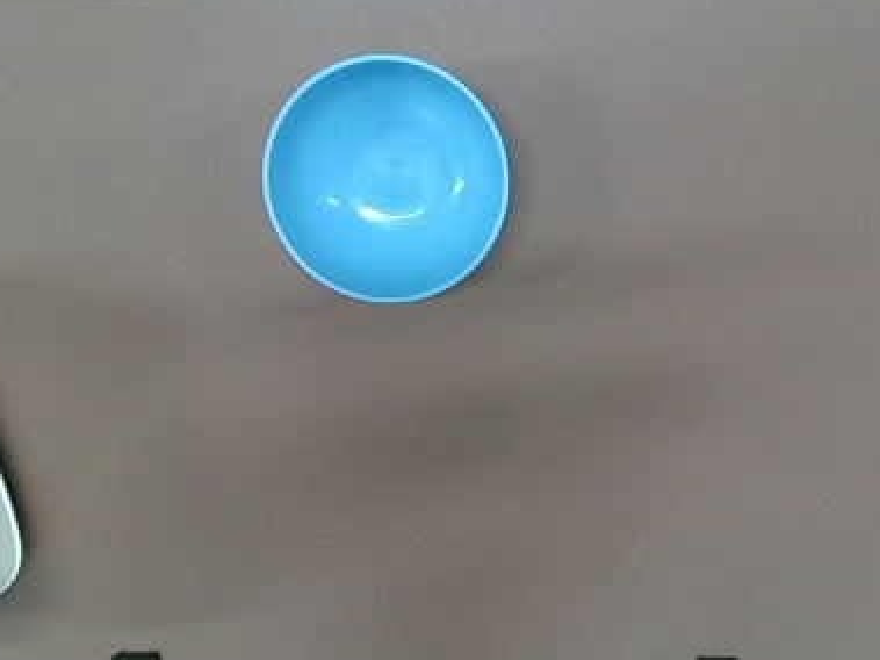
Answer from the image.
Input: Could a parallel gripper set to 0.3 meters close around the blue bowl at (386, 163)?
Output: yes
